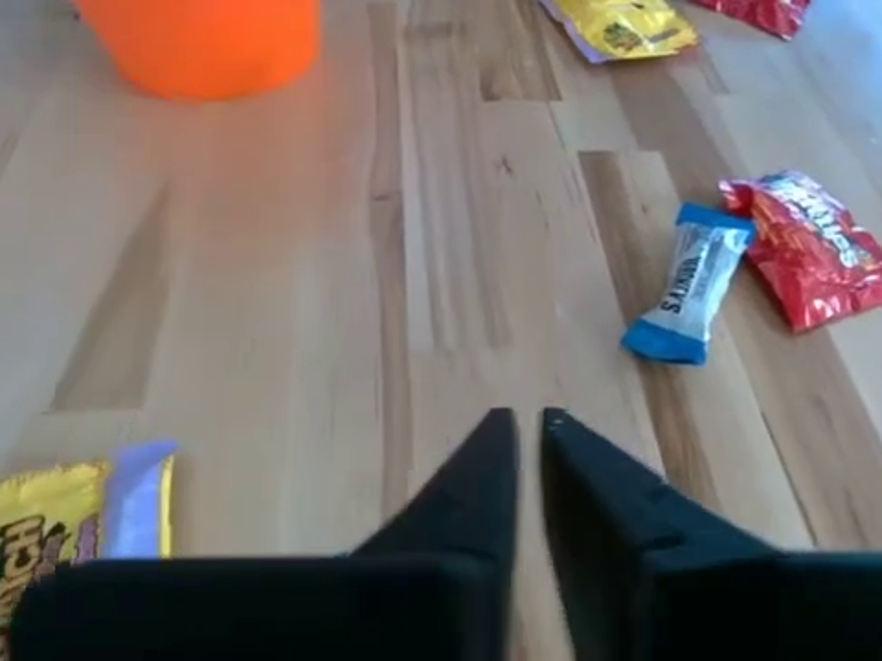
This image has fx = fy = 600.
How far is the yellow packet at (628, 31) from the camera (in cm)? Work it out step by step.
Physical span: about 7.9 cm
Edge pixels: (566, 31), (695, 31)
Span in pixels = 695 - 566 = 129 px
Depth = focal length * physical span / span in pixels = 600 * 7.9 / 129 = 36.7 cm
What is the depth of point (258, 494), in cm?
19.4
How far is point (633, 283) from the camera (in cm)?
25.6
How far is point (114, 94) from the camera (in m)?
0.297
